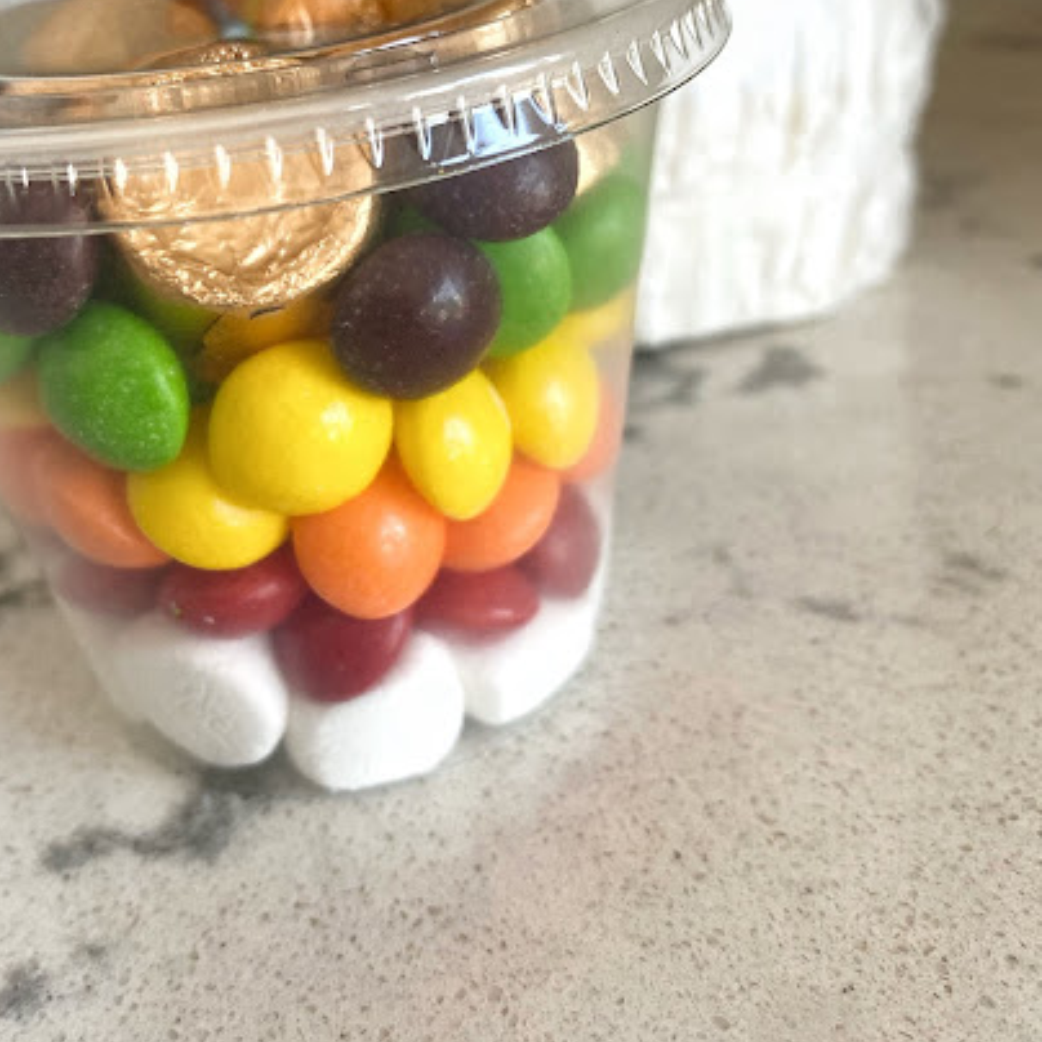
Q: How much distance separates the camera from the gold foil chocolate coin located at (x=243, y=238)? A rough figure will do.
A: 130 mm from the camera.
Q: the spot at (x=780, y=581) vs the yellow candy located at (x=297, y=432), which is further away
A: The spot at (x=780, y=581) is further.
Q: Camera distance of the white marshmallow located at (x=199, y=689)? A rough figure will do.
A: Estimated at 143 mm.
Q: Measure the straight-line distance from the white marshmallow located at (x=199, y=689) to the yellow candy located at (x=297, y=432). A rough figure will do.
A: Estimated: 24 mm.
